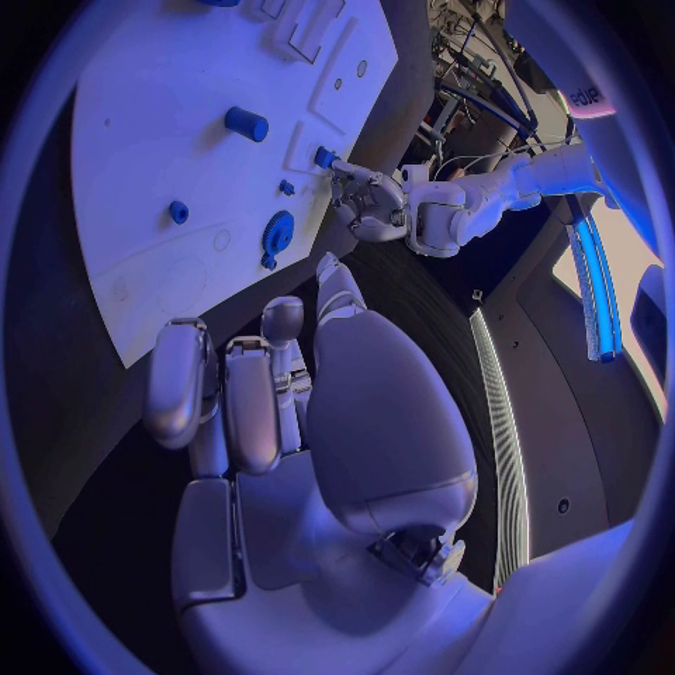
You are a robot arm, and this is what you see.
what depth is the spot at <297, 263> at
41.7 centimeters.
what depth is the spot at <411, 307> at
170.2 centimeters.
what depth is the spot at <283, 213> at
24.8 centimeters.
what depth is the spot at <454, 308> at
239.8 centimeters.
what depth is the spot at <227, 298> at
25.8 centimeters.
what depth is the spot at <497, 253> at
224.7 centimeters.
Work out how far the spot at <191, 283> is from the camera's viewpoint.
17.9 centimeters.
